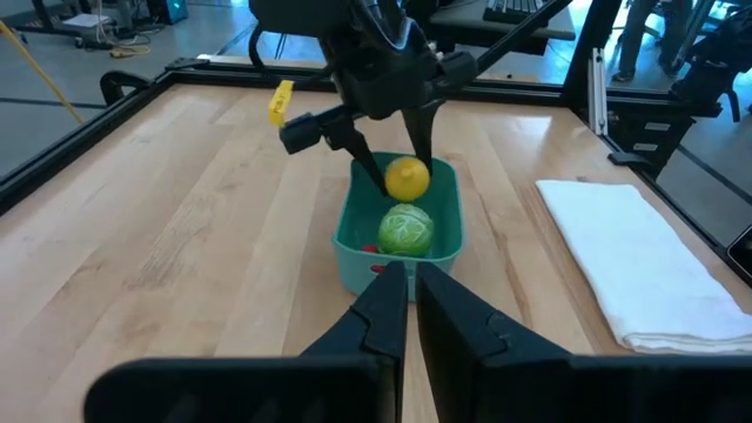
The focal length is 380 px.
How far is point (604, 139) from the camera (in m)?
0.585
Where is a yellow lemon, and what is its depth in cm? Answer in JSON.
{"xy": [405, 175], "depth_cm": 34.1}
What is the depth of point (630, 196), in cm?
43.9
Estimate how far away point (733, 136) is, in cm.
265.1
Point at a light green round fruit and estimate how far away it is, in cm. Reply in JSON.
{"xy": [405, 229], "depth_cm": 32.4}
